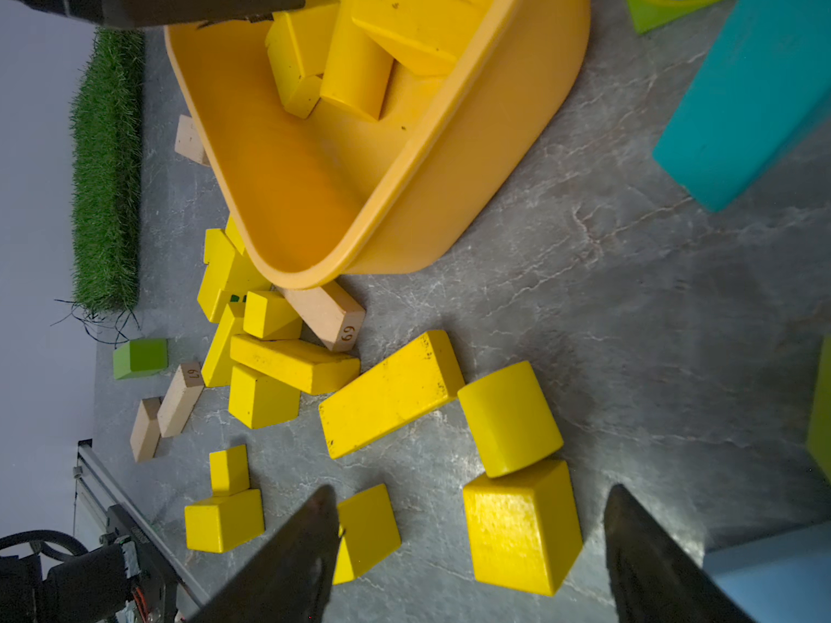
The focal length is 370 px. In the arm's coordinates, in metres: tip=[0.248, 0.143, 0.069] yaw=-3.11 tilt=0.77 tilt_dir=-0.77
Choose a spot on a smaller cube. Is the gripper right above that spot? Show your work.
Smaller cube: at (365, 532)
Going straight down, the gripper lands at: (522, 470)
Gap right in the image: about -0.088 m
Gap up in the image: about -0.047 m
Image right, in the arm's axes = (cos(yaw), sin(yaw)) = (cos(-3.11), sin(-3.11)) = (-1.000, -0.032)
Image up, in the arm's axes = (-sin(yaw), cos(yaw)) = (0.032, -1.000)
Move = gap right * image right + gap up * image up = -0.088 * (-1.000, -0.032) + (-0.047) * (0.032, -1.000) = (0.086, 0.050) m
Target = tip + move = (0.248, 0.143) + (0.086, 0.050) = (0.334, 0.193) m
Length of the move = sqrt(0.086^2 + 0.050^2) = 0.099 m
Lined up (within 0.02 m)? 0.099 >= 0.02, so no
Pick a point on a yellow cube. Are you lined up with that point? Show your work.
Yellow cube: at (522, 526)
Going straight down, the gripper lands at: (522, 470)
Gap right in the image: about 0.002 m
Gap up in the image: about -0.015 m
Image right, in the arm's axes = (cos(yaw), sin(yaw)) = (cos(-3.11), sin(-3.11)) = (-1.000, -0.032)
Image up, in the arm's axes = (-sin(yaw), cos(yaw)) = (0.032, -1.000)
Move = gap right * image right + gap up * image up = 0.002 * (-1.000, -0.032) + (-0.015) * (0.032, -1.000) = (-0.002, 0.015) m
Target = tip + move = (0.248, 0.143) + (-0.002, 0.015) = (0.246, 0.158) m
Length of the move = sqrt((-0.002)^2 + 0.015^2) = 0.015 m
Lined up (within 0.02 m)? 0.015 < 0.02, so yes
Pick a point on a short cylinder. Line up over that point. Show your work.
Short cylinder: at (507, 419)
Going straight down, the gripper lands at: (522, 470)
Gap right in the image: about -0.006 m
Gap up in the image: about 0.015 m
Image right, in the arm's axes = (cos(yaw), sin(yaw)) = (cos(-3.11), sin(-3.11)) = (-1.000, -0.032)
Image up, in the arm's axes = (-sin(yaw), cos(yaw)) = (0.032, -1.000)
Move = gap right * image right + gap up * image up = -0.006 * (-1.000, -0.032) + 0.015 * (0.032, -1.000) = (0.006, -0.015) m
Target = tip + move = (0.248, 0.143) + (0.006, -0.015) = (0.254, 0.128) m
Length of the move = sqrt(0.006^2 + (-0.015)^2) = 0.016 m
Lined up before the move (within 0.02 m)? 0.016 < 0.02, so yes
